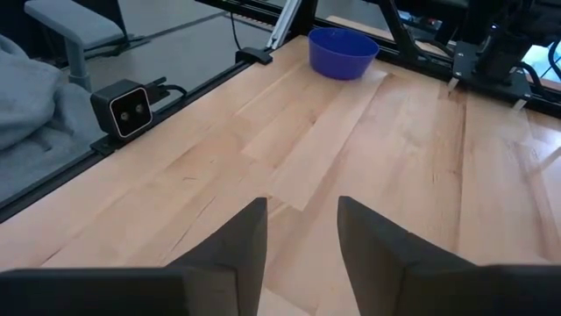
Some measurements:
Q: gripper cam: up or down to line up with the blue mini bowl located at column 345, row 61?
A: up
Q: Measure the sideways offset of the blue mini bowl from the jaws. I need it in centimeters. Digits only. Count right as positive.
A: 9.5
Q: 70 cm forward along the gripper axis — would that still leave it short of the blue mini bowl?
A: No
